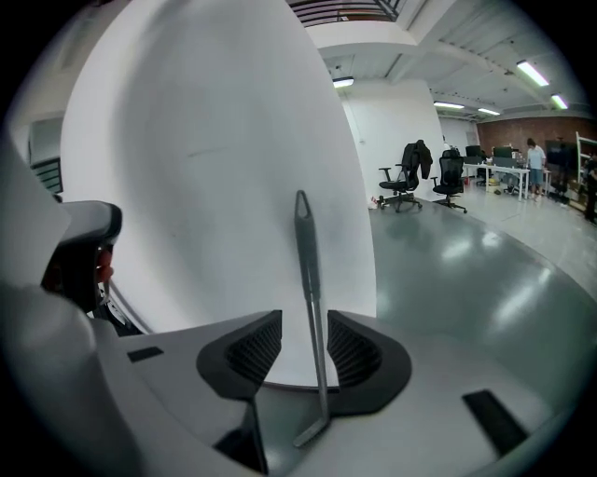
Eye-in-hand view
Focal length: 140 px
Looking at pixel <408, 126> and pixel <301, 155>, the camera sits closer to pixel <301, 155>.
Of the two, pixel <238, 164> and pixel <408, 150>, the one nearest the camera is pixel <238, 164>.
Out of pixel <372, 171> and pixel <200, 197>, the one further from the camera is pixel <372, 171>.
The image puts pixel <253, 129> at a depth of 122 millimeters.
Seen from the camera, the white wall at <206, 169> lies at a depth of 138 millimeters.
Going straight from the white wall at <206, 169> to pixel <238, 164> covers 43 millimeters.
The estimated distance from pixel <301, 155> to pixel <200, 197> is 133 millimeters.
